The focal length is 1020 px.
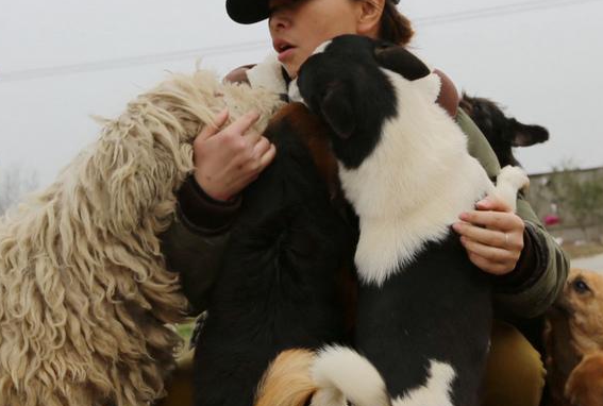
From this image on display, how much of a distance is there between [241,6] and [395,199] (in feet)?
2.67

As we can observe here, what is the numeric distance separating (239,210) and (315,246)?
0.21 meters

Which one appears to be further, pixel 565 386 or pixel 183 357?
pixel 565 386

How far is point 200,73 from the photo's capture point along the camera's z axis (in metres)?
2.83

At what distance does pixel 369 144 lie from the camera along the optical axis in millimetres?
2522

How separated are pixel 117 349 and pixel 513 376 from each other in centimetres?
103

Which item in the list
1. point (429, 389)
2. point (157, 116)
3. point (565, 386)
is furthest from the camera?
point (565, 386)

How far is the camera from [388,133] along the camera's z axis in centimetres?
253

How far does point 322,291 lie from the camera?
253 centimetres

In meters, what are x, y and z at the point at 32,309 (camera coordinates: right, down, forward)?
(-0.65, 0.26, 2.51)

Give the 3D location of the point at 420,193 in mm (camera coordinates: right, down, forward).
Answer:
(293, -22, 2498)

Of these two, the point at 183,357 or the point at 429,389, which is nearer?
the point at 429,389

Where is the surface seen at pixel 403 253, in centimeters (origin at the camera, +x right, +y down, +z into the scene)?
(24, 12, 242)

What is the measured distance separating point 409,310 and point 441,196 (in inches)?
12.8

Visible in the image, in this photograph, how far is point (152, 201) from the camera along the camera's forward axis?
8.53 ft

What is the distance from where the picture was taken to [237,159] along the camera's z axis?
253cm

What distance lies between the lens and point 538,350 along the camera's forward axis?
3491 millimetres

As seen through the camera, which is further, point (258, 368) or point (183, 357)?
point (183, 357)

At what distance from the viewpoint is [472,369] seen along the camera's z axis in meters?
2.36

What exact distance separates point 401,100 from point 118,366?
3.18 feet

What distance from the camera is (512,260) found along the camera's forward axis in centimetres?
245

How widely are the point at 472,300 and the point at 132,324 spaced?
0.85 meters

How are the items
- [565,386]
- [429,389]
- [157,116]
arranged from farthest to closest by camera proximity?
1. [565,386]
2. [157,116]
3. [429,389]
